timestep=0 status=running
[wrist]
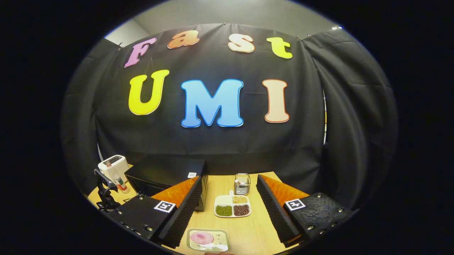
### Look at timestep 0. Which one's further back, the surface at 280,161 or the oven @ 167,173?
surface at 280,161

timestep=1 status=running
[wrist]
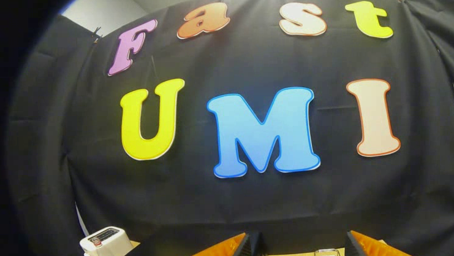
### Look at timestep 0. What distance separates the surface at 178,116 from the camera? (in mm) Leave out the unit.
569

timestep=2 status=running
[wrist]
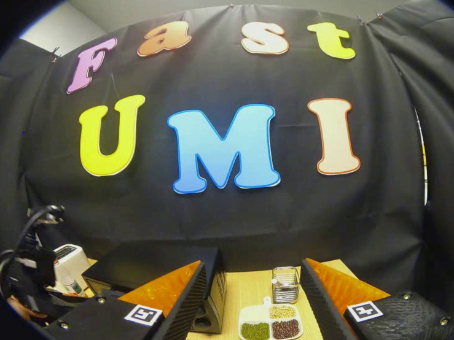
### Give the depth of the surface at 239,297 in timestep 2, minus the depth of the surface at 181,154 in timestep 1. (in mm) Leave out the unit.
-184

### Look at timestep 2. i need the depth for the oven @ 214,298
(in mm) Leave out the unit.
323

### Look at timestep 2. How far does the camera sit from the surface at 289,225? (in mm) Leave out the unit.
585

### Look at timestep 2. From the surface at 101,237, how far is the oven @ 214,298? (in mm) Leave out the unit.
565

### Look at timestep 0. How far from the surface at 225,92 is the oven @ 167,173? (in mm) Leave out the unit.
514

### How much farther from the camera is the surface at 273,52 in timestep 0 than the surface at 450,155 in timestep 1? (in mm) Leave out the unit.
203

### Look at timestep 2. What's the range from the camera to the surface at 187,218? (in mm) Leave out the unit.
607

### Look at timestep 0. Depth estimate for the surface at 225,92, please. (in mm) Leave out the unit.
566

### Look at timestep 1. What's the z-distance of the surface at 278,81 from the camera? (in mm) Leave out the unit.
594

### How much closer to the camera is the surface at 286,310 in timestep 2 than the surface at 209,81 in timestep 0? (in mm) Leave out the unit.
189

